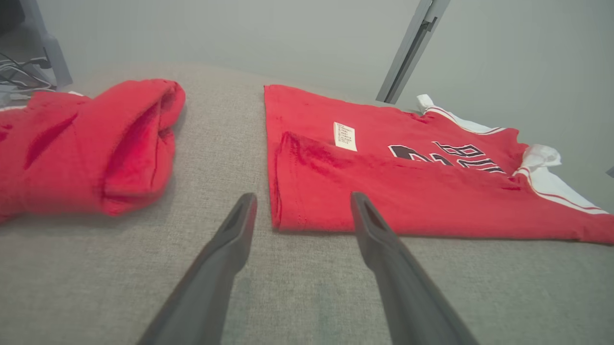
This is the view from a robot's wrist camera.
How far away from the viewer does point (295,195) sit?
Looks like 17.4 centimeters.
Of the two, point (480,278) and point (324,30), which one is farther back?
Point (324,30), I'd say.
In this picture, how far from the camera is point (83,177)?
Somewhere near 11.9 centimeters.
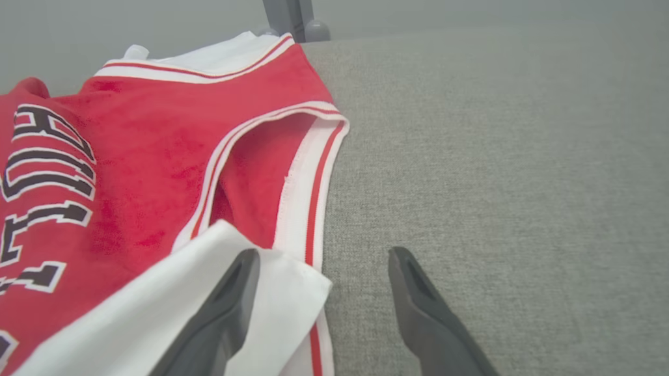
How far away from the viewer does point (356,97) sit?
Looks like 20.5 centimeters.
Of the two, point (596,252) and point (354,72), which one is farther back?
Point (354,72), I'd say.
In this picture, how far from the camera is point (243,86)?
Somewhere near 20.6 centimeters.
